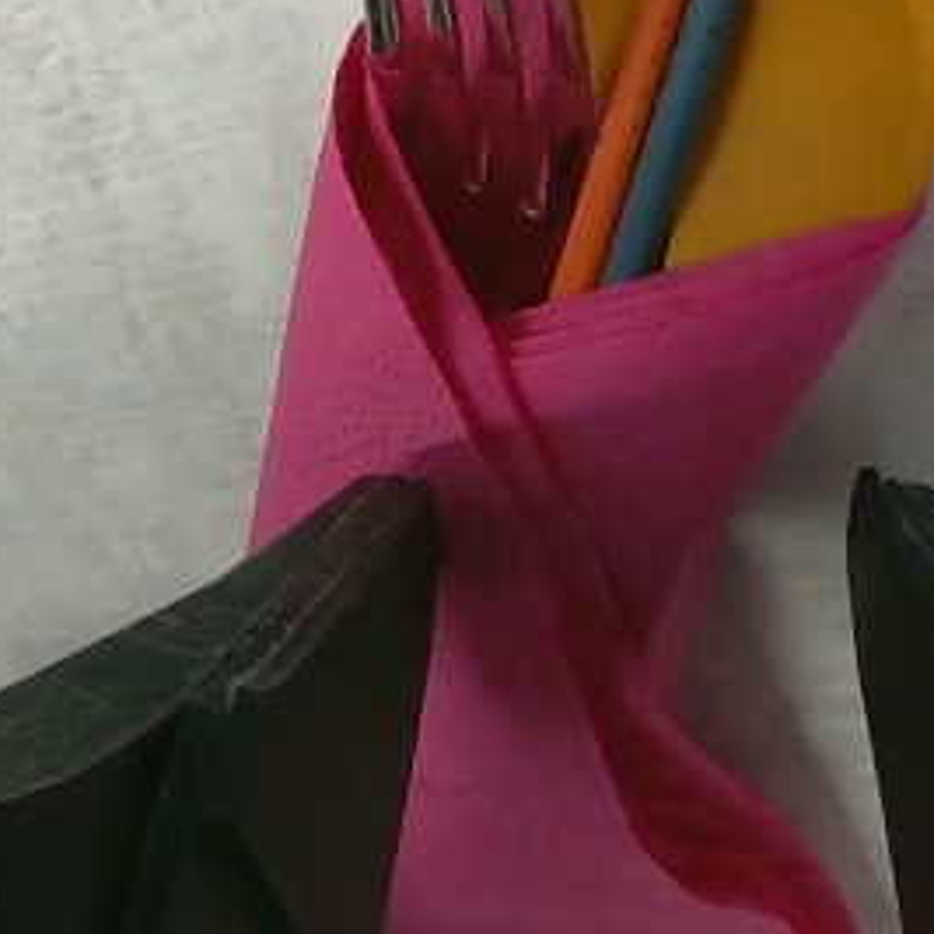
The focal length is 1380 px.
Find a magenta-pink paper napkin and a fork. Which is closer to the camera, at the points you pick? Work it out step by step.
Magenta-pink paper napkin: pixel (606, 925), depth ≈ 15.9 cm
Fork: pixel (491, 110), depth ≈ 13.4 cm
Compare the depths: 13.4 < 15.9
Answer: fork
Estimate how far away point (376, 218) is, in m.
0.128
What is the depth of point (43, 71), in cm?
17.0
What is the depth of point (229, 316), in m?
0.175
